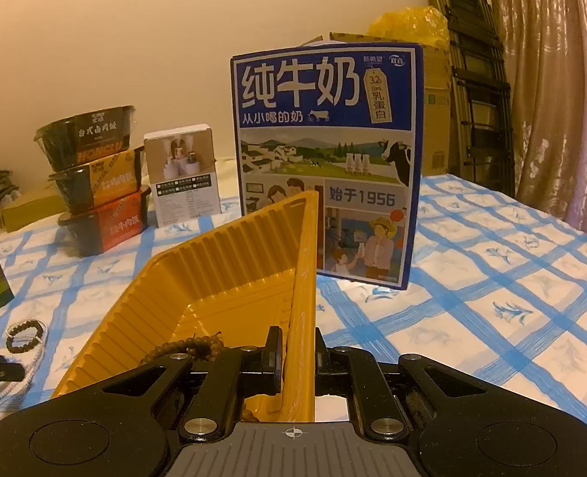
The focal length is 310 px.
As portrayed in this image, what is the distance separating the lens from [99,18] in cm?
79.1

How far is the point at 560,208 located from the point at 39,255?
6.448ft

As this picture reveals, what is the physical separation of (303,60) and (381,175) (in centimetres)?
15.1

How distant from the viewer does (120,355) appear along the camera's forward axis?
0.207 m

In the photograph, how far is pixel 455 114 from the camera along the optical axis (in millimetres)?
1188

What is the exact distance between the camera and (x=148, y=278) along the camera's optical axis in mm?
282

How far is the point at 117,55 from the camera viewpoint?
2.879 ft

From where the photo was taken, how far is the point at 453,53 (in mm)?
1139

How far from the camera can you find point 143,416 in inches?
2.13

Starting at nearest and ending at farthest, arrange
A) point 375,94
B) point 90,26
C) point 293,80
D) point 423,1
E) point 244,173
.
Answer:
point 375,94
point 293,80
point 244,173
point 90,26
point 423,1

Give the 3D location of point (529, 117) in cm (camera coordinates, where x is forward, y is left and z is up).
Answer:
(121.2, -120.6, 64.2)

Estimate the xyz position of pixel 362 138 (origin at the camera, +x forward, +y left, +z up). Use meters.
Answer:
(0.316, -0.071, 0.104)

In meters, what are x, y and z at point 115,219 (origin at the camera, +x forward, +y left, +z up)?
(0.520, 0.327, 0.040)

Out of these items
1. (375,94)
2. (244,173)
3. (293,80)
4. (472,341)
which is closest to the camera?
(472,341)

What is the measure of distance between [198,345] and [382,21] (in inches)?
49.98

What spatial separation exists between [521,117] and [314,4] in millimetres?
1168

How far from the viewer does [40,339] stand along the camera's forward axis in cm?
27.7

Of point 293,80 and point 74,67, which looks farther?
point 74,67

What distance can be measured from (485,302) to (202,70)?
1.122m

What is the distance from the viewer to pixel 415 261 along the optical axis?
41.5 centimetres

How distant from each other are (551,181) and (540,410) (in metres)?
1.726

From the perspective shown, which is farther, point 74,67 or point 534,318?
point 74,67

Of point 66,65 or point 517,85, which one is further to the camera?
point 517,85
